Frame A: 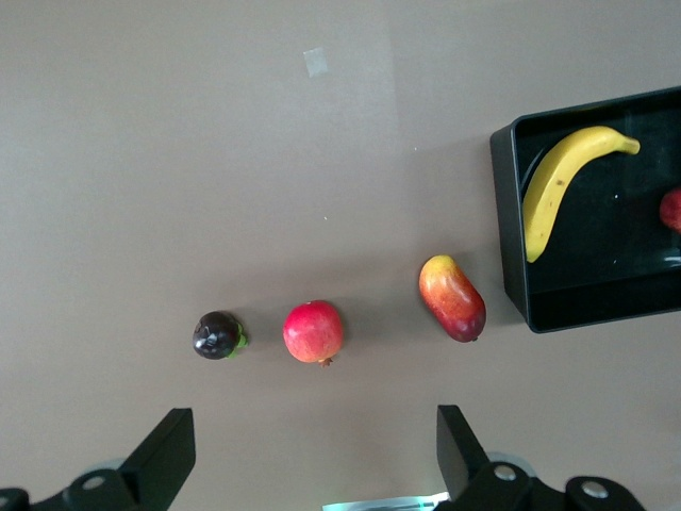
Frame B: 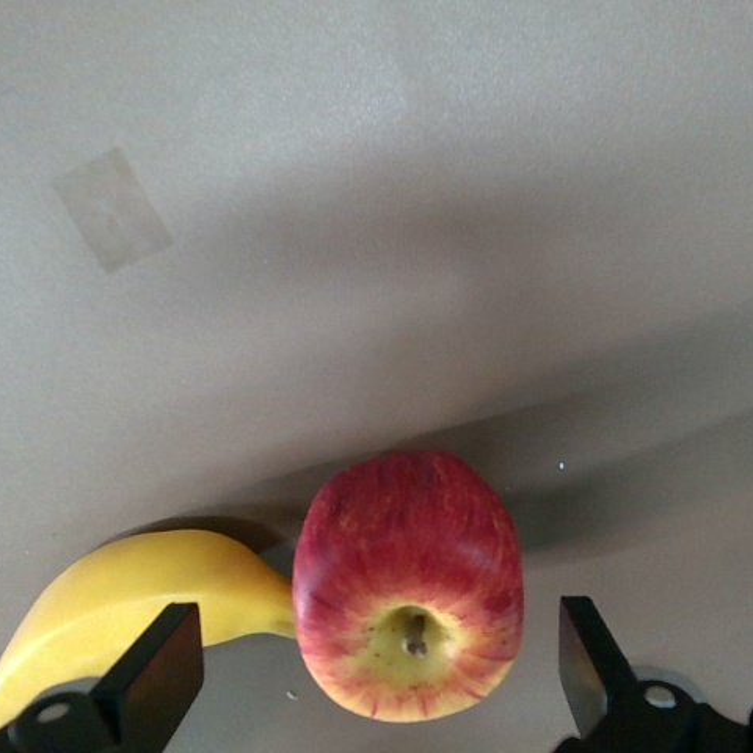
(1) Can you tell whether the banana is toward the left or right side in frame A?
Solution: right
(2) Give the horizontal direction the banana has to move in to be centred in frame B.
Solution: right
